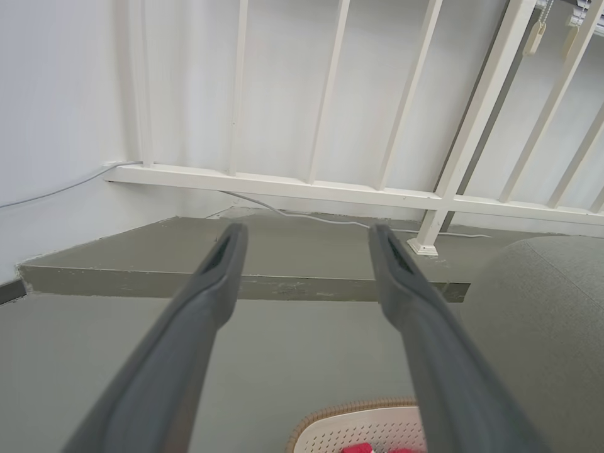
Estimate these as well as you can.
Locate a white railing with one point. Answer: x=336, y=188
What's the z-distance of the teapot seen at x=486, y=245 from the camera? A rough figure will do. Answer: No teapot in view
